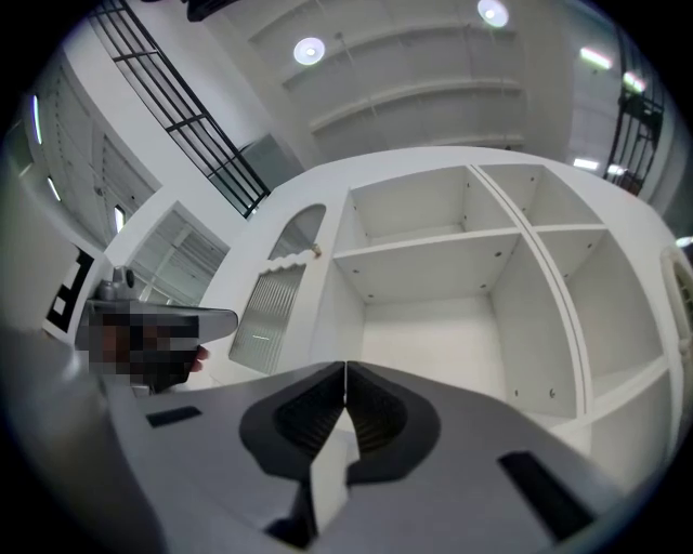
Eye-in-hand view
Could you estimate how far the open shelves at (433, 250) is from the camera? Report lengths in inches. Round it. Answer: about 11 in
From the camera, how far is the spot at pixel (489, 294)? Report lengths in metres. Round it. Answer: about 0.38 m
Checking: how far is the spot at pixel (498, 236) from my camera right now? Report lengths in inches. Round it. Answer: about 9 in
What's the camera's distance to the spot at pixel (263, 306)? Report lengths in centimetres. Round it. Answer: about 36 cm
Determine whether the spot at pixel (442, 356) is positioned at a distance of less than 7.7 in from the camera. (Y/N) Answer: N
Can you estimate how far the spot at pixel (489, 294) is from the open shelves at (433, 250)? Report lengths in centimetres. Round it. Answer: about 27 cm
